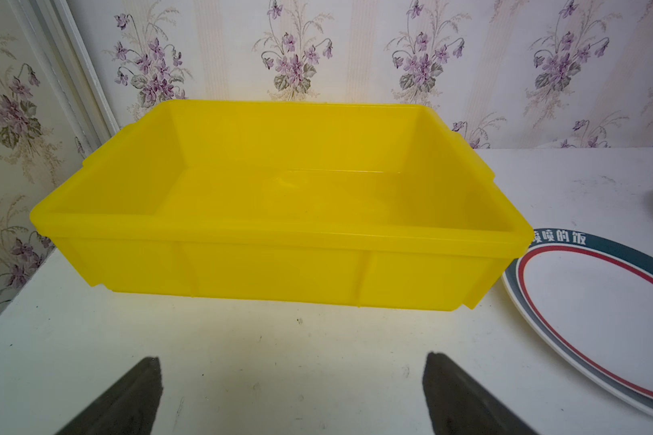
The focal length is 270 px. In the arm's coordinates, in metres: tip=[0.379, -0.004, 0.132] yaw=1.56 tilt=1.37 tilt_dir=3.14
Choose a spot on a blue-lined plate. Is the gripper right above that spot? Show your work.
Blue-lined plate: pixel (598, 298)
Going straight down, the gripper lands: below the image
Offset right in the image ~ 0.282 m
Offset up in the image ~ 0.107 m
Image right, in the arm's axes = (cos(yaw), sin(yaw)) = (cos(1.56), sin(1.56)) = (0.011, 1.000)
Image up, in the arm's axes = (-sin(yaw), cos(yaw)) = (-1.000, 0.011)
Move = offset right * image right + offset up * image up = 0.282 * (0.011, 1.000) + 0.107 * (-1.000, 0.011) = (-0.104, 0.283) m
New position = tip + move = (0.379, -0.004) + (-0.104, 0.283) = (0.275, 0.279) m
Distance to move = sqrt((-0.104)**2 + 0.283**2) = 0.302 m
Lined up (within 0.02 m)? 0.302 >= 0.02, so no
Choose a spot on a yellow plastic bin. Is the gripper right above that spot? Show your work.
Yellow plastic bin: pixel (306, 202)
Going straight down, the gripper lands: below the image
Offset right in the image ~ 0.016 m
Offset up in the image ~ 0.246 m
Image right, in the arm's axes = (cos(yaw), sin(yaw)) = (cos(1.56), sin(1.56)) = (0.011, 1.000)
Image up, in the arm's axes = (-sin(yaw), cos(yaw)) = (-1.000, 0.011)
Move = offset right * image right + offset up * image up = 0.016 * (0.011, 1.000) + 0.246 * (-1.000, 0.011) = (-0.246, 0.019) m
New position = tip + move = (0.379, -0.004) + (-0.246, 0.019) = (0.133, 0.015) m
Distance to move = sqrt((-0.246)**2 + 0.019**2) = 0.247 m
Lined up (within 0.02 m)? 0.247 >= 0.02, so no
